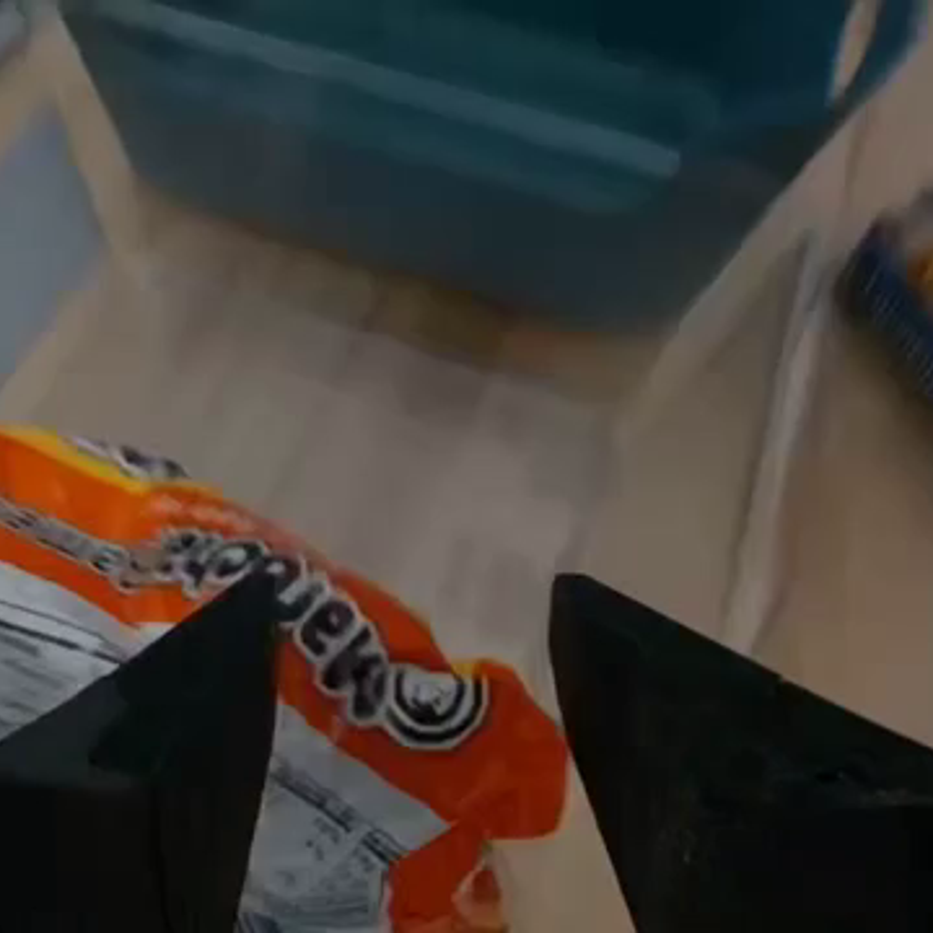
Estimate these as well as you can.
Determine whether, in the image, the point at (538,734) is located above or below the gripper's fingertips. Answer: Below.
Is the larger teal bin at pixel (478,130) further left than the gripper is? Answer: No.
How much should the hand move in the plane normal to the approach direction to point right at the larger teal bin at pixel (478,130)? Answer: Right: 1.0 inches, up: 2.6 inches.
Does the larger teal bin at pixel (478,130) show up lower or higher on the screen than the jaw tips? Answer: Higher.
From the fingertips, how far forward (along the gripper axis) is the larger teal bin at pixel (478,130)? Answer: About 6.3 inches.
